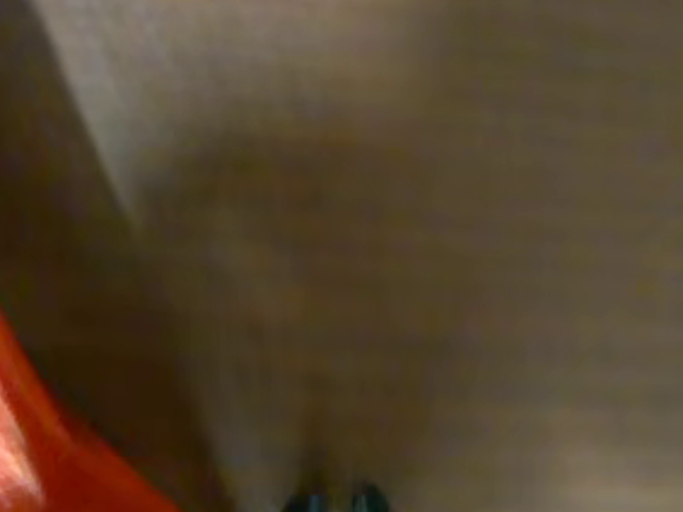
Depth to the point at 512,469, please. (Unit: millimetres)

98 millimetres

How far into the scene is the point at 314,117, counting from the camera? (Unit: millimetres)

88 millimetres

Could you check if the point at 240,218 is closer to the camera than 70 millimetres?

No

